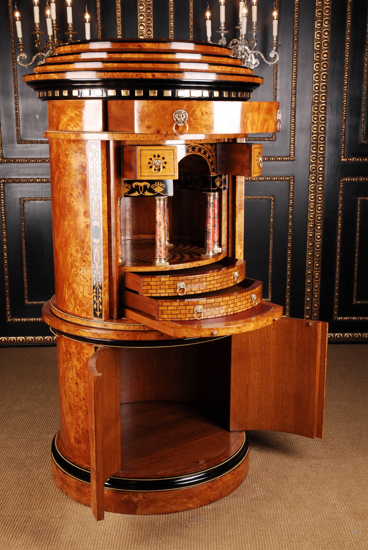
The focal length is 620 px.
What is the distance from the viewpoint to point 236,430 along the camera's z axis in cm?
340

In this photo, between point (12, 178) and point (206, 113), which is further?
point (12, 178)

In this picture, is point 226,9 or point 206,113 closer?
point 206,113

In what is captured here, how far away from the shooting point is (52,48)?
3.49 m

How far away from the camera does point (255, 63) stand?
15.0ft

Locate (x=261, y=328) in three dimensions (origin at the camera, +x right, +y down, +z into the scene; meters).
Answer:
(0.39, 0.27, 3.11)

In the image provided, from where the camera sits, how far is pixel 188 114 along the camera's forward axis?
2621 millimetres

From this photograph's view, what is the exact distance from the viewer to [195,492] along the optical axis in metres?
2.97

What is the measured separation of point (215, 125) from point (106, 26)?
7.84 ft

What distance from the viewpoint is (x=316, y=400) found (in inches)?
128

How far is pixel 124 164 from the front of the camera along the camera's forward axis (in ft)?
8.84

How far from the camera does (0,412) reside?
4027 millimetres

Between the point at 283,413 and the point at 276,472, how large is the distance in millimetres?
310

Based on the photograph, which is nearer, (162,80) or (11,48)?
(162,80)

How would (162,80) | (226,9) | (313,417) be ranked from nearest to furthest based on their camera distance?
(162,80) → (313,417) → (226,9)

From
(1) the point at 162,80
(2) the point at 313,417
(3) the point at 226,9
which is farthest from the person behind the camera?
(3) the point at 226,9

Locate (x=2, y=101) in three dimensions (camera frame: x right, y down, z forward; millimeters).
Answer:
(-1406, -1344, 4781)

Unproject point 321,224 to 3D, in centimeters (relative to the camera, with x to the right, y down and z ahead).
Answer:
(112, -41, 503)

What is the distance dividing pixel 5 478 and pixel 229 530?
1249 mm

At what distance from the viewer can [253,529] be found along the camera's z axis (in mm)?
2842

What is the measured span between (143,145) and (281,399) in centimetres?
158

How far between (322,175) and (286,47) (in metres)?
1.02

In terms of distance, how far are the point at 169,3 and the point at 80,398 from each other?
122 inches
